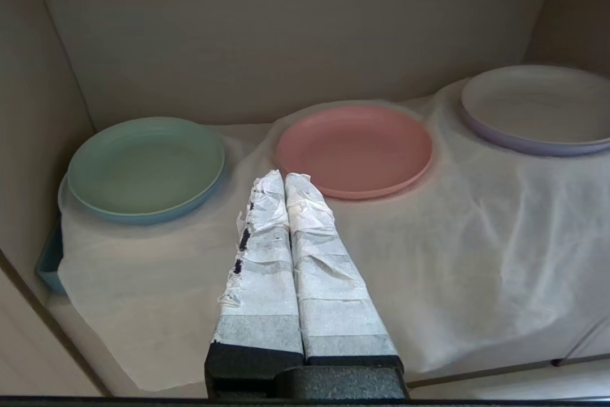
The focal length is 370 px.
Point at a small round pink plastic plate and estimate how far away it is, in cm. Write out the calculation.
Location: (354, 150)
Edge pixels: (276, 156), (432, 149)
Size in the image = sqrt((432 - 276)**2 + (156 - 149)**2) = 156 px
Actual size ~ 20.0 cm
Depth = focal length * actual size / size in the image = 370 * 20.0 / 156 = 47.4 cm
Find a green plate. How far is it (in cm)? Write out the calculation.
Location: (145, 164)
Edge pixels: (67, 170), (222, 170)
Size in the image = 222 - 67 = 155 px
Actual size ~ 19.0 cm
Depth = focal length * actual size / size in the image = 370 * 19.0 / 155 = 45.4 cm
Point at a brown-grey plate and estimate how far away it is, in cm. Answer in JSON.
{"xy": [540, 107], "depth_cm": 51.5}
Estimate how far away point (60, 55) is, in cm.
56.0
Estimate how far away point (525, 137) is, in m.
0.47
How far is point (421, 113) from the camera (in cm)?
54.4
